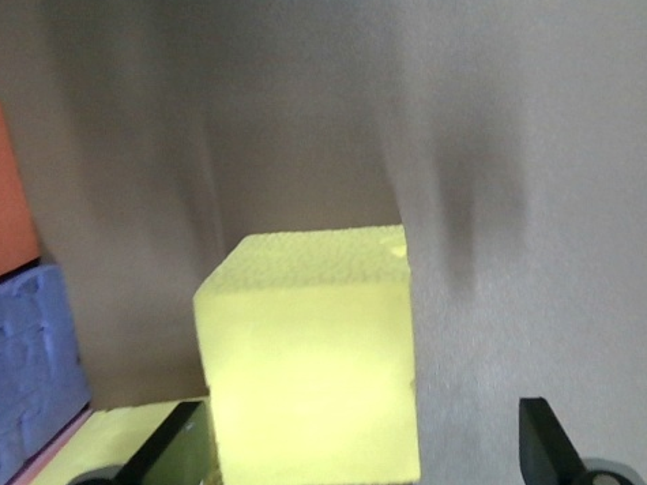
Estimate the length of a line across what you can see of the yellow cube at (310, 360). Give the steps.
Real size ≈ 5.4 cm
Edges: (203, 367), (413, 354)
Apparent size = √((413 - 203)² + (367 - 354)²) = 210 px
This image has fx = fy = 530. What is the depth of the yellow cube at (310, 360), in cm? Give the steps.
Depth = focal length × real size / apparent size = 530 × 5.4 / 210 = 13.6 cm
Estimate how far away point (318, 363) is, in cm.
13.6
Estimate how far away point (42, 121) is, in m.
0.187
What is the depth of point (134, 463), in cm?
11.5
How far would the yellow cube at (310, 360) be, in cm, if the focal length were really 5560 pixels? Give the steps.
Depth = focal length × real size / apparent size = 5560 × 5.4 / 210 = 143.0 cm
